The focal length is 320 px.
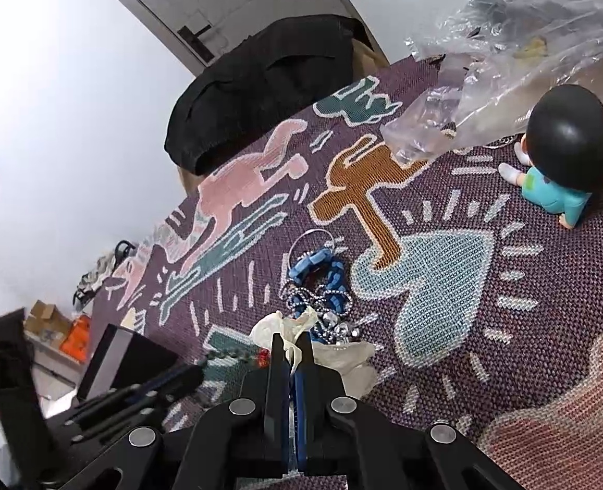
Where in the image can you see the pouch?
(348, 359)

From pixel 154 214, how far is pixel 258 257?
1.70 meters

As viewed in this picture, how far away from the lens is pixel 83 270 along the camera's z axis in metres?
1.88

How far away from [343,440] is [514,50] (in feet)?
1.01

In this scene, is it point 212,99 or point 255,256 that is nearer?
point 255,256

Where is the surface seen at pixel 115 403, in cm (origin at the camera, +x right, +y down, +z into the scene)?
(-13.8, 11.7, 18.9)

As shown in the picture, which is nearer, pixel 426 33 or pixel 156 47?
pixel 426 33

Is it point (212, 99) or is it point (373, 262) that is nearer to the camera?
point (373, 262)

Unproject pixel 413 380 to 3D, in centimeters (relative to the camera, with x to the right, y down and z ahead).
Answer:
(6.8, 8.0, 17.1)

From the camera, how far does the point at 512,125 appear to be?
0.18 metres

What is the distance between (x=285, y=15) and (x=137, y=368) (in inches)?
65.26

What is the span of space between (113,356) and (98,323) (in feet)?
0.77

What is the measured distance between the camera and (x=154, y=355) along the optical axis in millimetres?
298

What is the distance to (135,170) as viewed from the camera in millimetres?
1613

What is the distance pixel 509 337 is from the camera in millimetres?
150

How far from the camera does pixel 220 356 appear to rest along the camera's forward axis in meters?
0.28

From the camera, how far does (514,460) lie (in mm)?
106

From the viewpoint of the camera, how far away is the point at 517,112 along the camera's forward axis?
0.571ft
